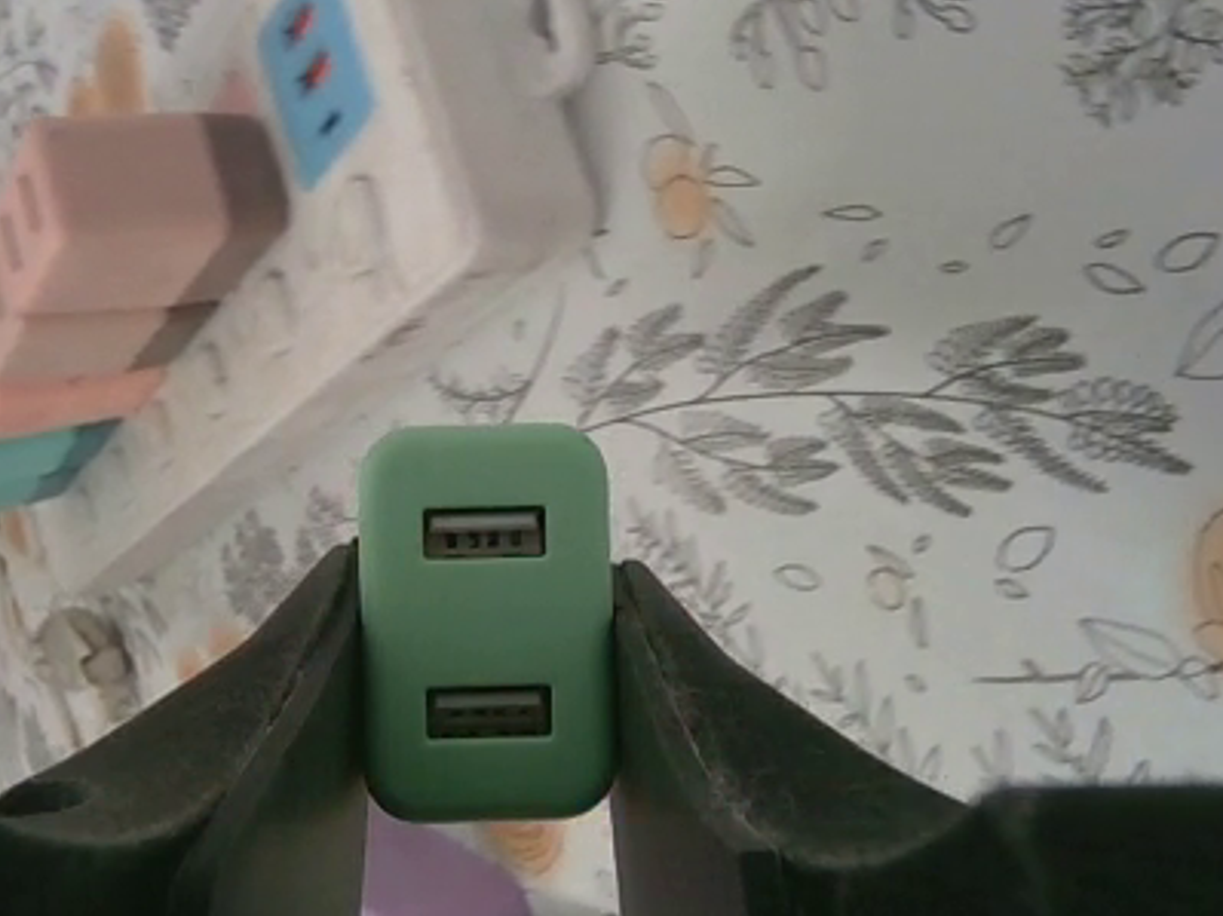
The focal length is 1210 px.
**Question:** Reading the image line by line, starting at the top like a page of text, which of the teal USB charger plug or the white power strip comes later?
**Answer:** the teal USB charger plug

**Question:** If the picture were flipped upside down, would the white power strip be above the teal USB charger plug?
**Answer:** no

